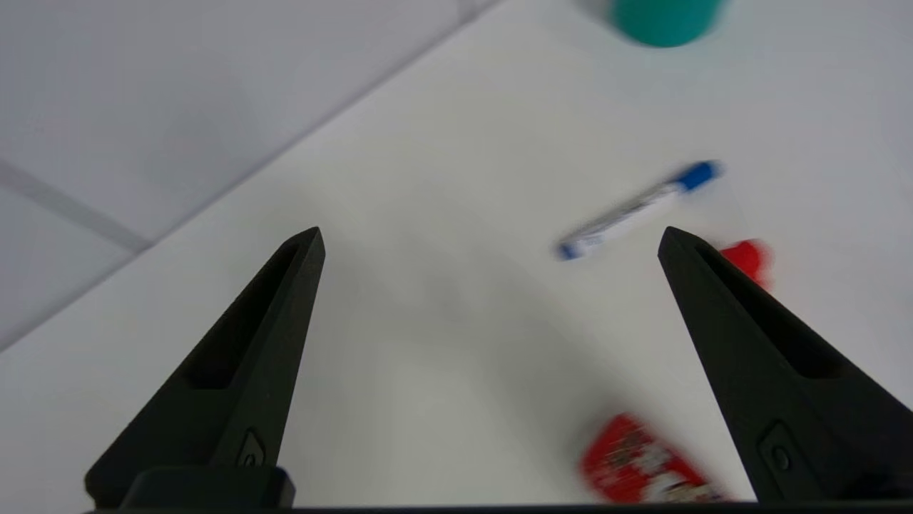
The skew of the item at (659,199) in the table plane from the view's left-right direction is 27 degrees.
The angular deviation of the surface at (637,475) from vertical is 88 degrees.
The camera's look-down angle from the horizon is 64 degrees.
